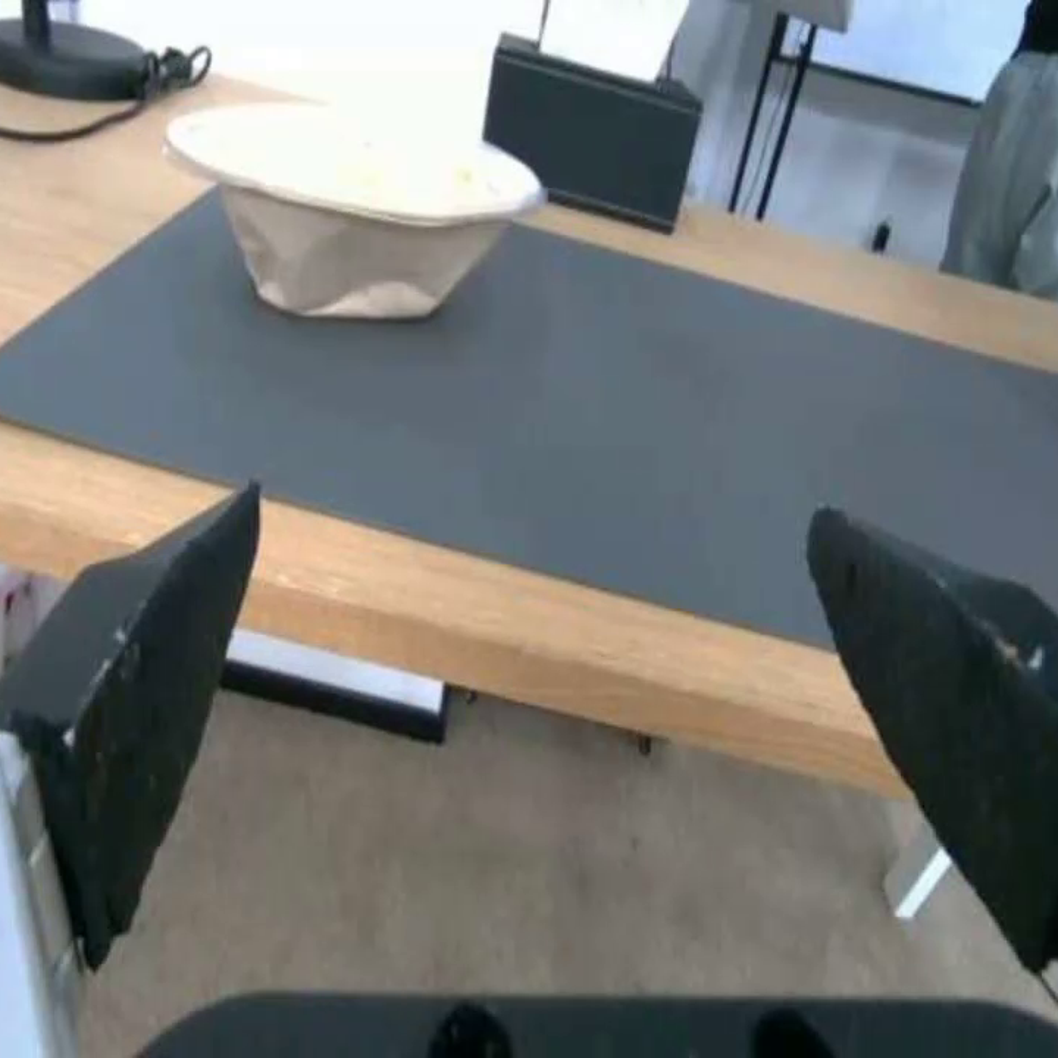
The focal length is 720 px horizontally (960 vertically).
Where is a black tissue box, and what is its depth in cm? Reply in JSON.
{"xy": [607, 141], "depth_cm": 65.4}
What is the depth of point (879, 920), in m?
1.15
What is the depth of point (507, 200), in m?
0.39
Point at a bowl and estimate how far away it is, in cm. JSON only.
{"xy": [357, 218], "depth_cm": 35.8}
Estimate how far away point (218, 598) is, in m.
0.11
